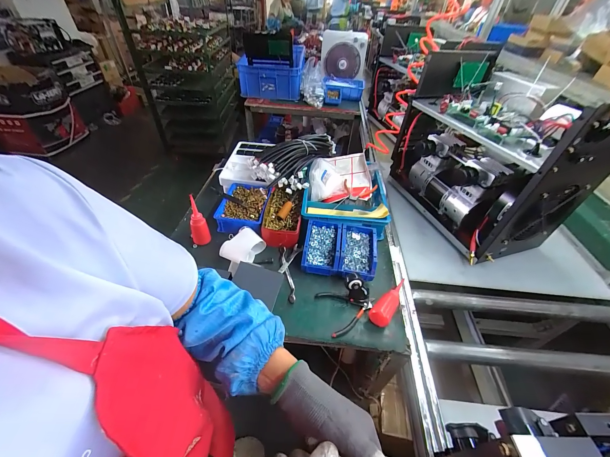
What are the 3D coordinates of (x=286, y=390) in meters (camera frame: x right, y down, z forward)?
(-0.022, 0.190, 0.304)

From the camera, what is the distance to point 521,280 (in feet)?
2.662

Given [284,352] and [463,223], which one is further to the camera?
[463,223]

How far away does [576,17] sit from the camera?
3.840 ft

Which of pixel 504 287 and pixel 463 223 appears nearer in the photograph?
pixel 504 287

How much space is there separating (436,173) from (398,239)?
29.4 cm

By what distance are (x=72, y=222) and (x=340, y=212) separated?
790mm

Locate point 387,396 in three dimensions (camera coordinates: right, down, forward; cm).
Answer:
(30.4, 61.8, 95.3)

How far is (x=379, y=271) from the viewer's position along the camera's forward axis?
0.783m

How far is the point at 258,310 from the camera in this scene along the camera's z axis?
1.152 feet

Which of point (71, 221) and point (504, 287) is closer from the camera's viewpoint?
point (71, 221)

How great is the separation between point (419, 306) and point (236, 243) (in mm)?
768

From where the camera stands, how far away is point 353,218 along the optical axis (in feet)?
2.787

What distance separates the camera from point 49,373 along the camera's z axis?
0.142 meters

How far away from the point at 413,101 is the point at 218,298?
0.984 meters

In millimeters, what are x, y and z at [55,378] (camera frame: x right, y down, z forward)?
(-138, 83, 144)

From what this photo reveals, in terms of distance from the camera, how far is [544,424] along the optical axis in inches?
12.12

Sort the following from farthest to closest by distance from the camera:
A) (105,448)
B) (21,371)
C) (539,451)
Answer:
(539,451), (105,448), (21,371)

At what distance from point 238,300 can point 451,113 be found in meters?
0.927

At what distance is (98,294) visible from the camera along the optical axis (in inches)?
6.92

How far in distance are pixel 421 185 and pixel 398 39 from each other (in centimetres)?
110.8

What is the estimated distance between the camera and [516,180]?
77.6 cm

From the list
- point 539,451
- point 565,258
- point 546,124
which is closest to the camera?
point 539,451
